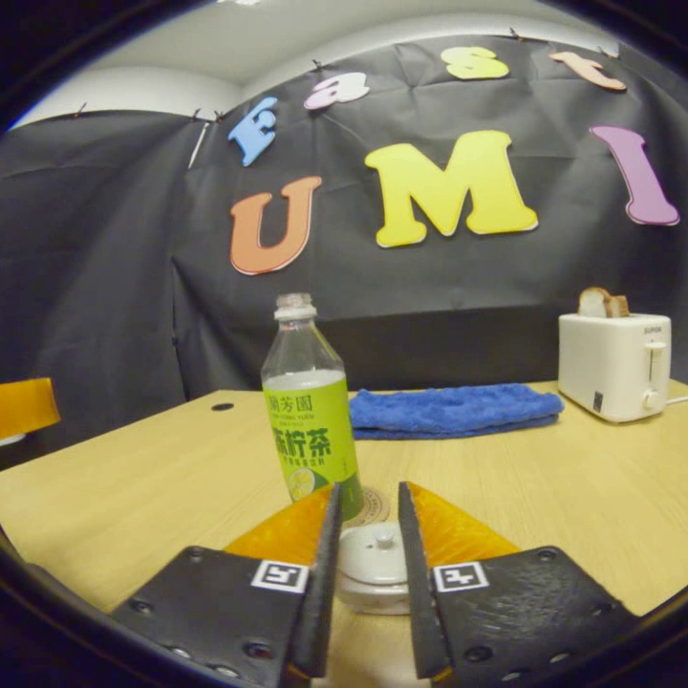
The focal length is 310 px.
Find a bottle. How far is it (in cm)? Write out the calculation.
Location: (301, 371)
Opposite edges: (268, 414), (348, 402)
Span in the image = √((348 - 268)² + (414 - 402)²) = 81 px
Actual span ≈ 5.5 cm
Depth = focal length · actual span / span in the image = 310 · 5.5 / 81 = 21.0 cm
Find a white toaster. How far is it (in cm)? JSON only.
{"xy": [615, 350], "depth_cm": 31.1}
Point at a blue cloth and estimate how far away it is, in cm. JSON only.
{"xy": [459, 412], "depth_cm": 43.8}
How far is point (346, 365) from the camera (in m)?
0.693
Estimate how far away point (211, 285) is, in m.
0.808
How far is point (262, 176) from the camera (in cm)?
76.8
